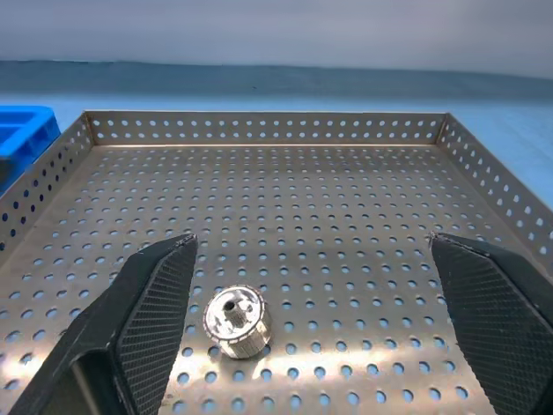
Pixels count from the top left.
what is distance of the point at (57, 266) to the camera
10.1 inches
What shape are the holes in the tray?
The holes are round.
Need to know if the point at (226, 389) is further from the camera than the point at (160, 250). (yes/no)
Yes
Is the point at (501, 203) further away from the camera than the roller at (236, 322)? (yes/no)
Yes
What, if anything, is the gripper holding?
Nothing
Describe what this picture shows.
A small, shiny metal cylinder sits in a perforated metal tray between two black gripper fingers, with a blue surface behind the tray and part of a bright blue plastic container at the left.
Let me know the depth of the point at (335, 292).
9.6 inches
